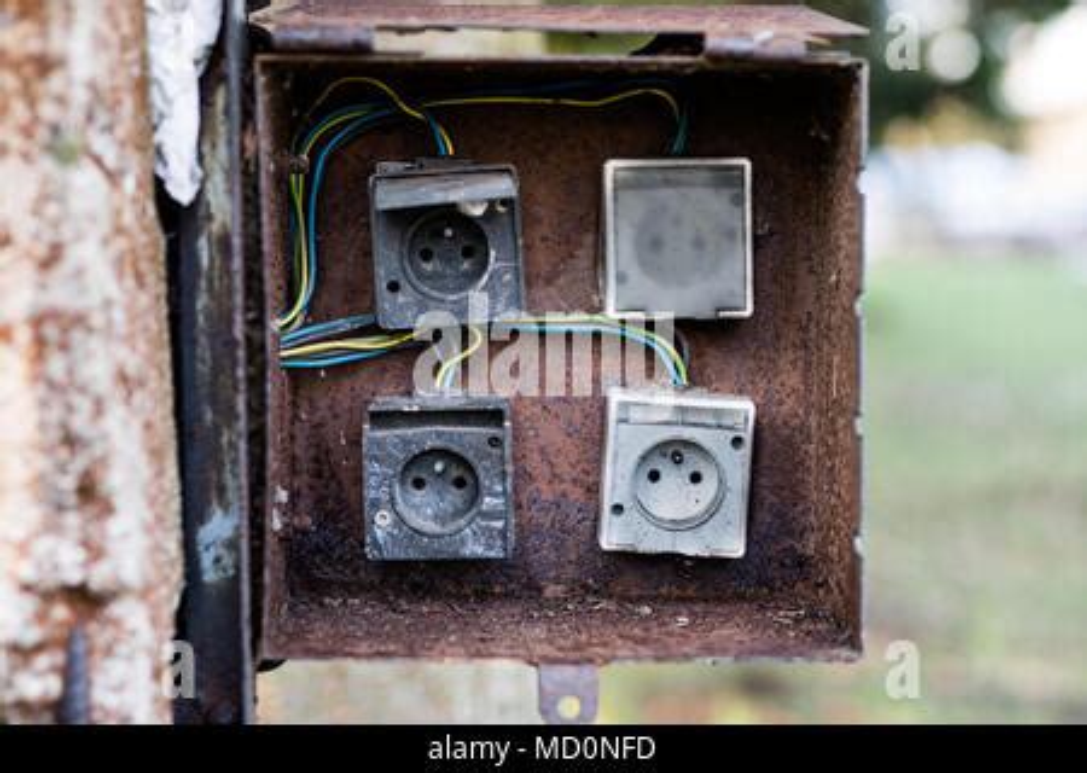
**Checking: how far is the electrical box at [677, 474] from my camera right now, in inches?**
43.1 in

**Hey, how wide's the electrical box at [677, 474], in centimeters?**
7.0 cm

